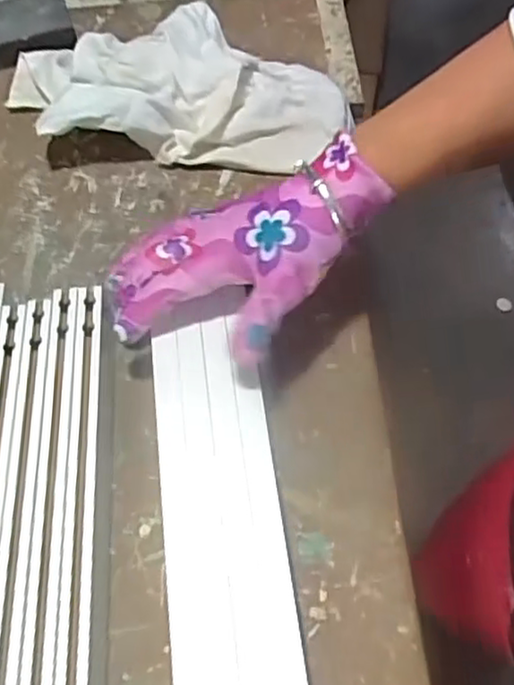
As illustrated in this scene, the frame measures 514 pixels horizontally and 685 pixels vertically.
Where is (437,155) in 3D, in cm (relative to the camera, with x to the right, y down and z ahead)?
(10.5, -11.0, 41.0)

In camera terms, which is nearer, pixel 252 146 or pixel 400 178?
pixel 400 178

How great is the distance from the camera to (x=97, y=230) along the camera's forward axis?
0.537 m

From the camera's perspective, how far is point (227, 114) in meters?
0.554

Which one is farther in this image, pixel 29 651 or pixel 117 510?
pixel 117 510

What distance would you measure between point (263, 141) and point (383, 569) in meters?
0.340

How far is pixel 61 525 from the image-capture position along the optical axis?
0.408 m

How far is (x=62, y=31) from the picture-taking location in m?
0.655

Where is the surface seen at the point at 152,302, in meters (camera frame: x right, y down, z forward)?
(-0.062, -0.024, 0.417)

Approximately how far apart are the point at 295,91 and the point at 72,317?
28.4cm

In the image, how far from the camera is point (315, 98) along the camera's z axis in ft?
1.912

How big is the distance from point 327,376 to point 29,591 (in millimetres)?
217

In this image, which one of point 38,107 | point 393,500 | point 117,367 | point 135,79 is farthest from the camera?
point 38,107

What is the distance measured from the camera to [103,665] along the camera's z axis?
376 mm

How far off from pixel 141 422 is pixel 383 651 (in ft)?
0.634

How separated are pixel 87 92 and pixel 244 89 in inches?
5.05

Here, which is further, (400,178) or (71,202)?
(71,202)

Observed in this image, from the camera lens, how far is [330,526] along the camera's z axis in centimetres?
40.9

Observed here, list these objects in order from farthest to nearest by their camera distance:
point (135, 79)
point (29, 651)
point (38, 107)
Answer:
point (38, 107), point (135, 79), point (29, 651)

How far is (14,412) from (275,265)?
18.0cm

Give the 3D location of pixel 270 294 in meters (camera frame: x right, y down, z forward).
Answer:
(0.008, -0.028, 0.402)

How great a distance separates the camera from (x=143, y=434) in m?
0.442

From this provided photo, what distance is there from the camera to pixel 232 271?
0.409m
